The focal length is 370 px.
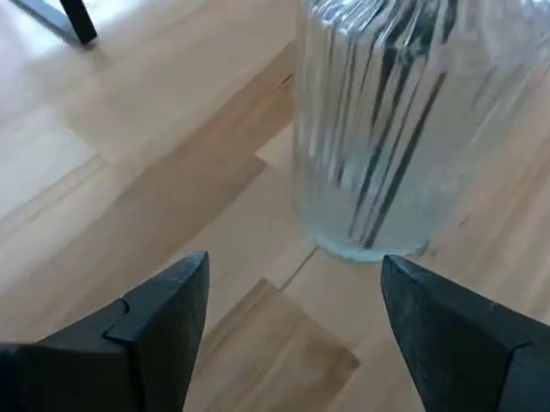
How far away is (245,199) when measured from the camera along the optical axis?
0.509 feet

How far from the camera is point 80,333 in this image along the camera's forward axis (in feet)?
0.197

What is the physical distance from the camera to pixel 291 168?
0.163 metres

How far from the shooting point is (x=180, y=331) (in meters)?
0.080

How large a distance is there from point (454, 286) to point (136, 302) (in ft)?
0.226

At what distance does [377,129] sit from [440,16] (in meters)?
0.026

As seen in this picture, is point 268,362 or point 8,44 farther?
point 8,44

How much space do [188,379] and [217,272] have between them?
0.170 ft

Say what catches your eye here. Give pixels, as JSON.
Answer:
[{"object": "ribbed glass vase", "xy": [402, 126]}]

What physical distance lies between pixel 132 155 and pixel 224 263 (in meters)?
0.072

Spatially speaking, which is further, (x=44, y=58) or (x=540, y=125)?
(x=44, y=58)

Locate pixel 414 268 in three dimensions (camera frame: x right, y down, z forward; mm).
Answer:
(36, 16, 96)

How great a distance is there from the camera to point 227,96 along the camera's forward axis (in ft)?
0.622

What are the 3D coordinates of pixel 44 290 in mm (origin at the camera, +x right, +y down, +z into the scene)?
(-86, 32, 135)

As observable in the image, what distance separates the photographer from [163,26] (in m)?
0.226

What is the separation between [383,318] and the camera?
12.7cm

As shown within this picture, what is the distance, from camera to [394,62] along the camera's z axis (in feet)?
0.247

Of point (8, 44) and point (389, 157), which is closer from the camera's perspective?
point (389, 157)
